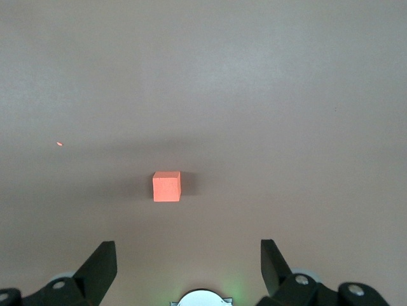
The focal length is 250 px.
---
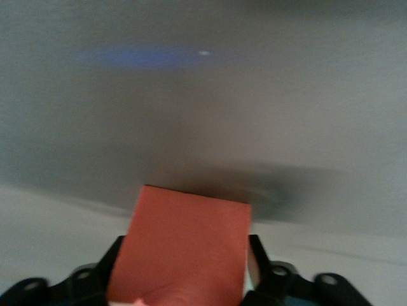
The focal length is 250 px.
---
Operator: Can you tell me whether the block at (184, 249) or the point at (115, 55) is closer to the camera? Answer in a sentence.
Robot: Of the block at (184, 249) and the point at (115, 55), the one in front from the camera's view is the point at (115, 55).
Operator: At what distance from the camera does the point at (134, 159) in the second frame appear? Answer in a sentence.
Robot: The camera is separated from the point at (134, 159) in the second frame by 5.0 inches.
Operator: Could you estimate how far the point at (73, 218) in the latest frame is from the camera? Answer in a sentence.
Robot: From where the picture was taken, the point at (73, 218) in the latest frame is about 7.9 inches away.
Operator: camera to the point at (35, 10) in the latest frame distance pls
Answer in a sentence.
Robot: Looking through the camera, the point at (35, 10) in the latest frame is about 3.1 inches away.
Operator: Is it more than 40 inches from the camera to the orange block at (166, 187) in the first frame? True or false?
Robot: False.
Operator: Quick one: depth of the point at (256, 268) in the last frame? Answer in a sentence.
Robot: Looking through the camera, the point at (256, 268) in the last frame is about 4.9 inches away.
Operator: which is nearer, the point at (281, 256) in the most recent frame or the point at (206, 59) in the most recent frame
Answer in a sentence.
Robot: Of the point at (281, 256) in the most recent frame and the point at (206, 59) in the most recent frame, nearest the camera position is the point at (206, 59) in the most recent frame.
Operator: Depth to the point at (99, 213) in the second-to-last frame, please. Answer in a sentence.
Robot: The estimated depth of the point at (99, 213) in the second-to-last frame from the camera is 26.3 inches.
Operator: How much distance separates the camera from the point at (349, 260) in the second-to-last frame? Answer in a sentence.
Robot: From where the picture was taken, the point at (349, 260) in the second-to-last frame is about 27.8 inches away.
